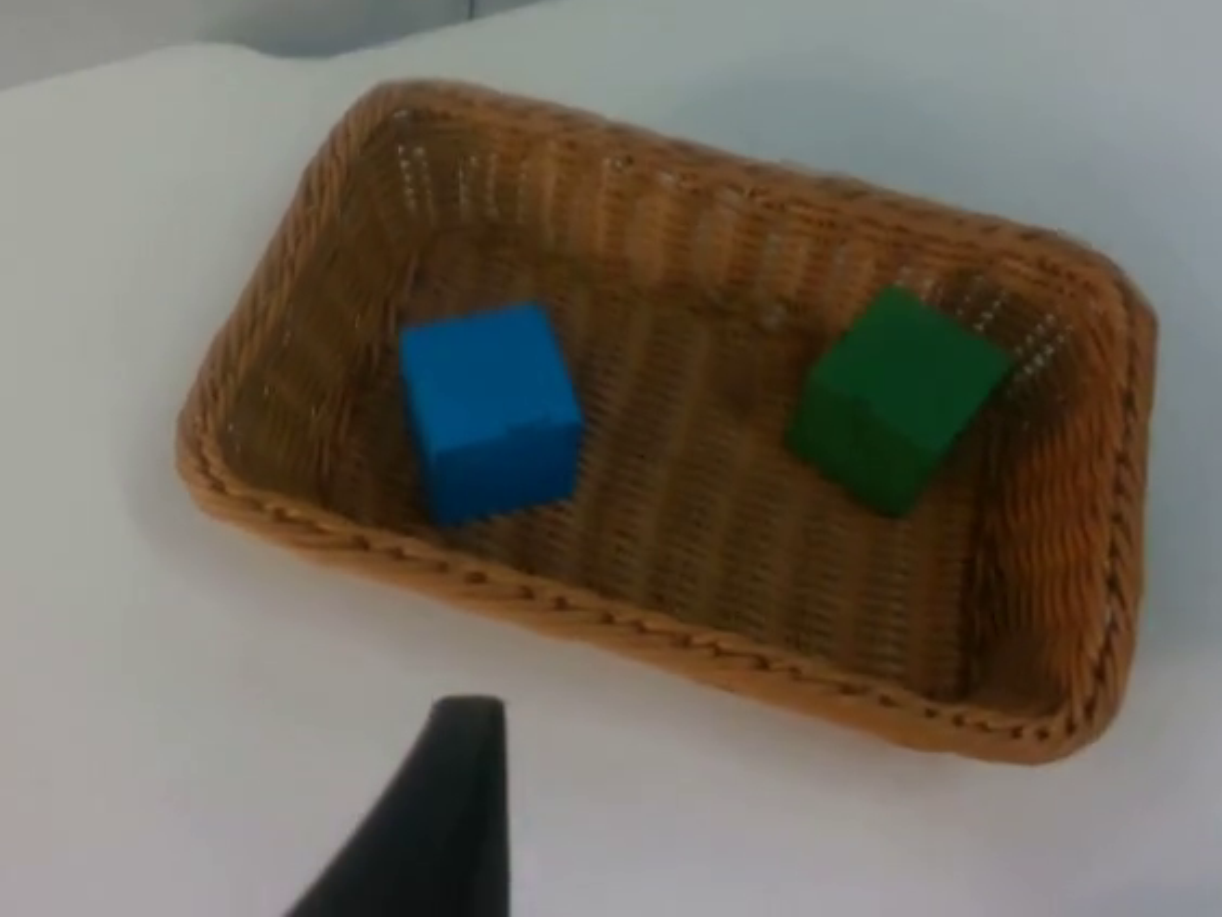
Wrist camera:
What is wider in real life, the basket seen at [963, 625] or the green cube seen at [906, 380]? the basket
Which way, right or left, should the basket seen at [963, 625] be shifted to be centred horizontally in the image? left
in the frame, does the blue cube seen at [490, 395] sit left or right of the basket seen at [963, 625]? left
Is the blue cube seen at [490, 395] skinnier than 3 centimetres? no
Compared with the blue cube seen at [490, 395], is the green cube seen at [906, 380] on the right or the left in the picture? right
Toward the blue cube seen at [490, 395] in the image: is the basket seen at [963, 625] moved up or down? up
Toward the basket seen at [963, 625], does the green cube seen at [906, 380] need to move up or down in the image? down
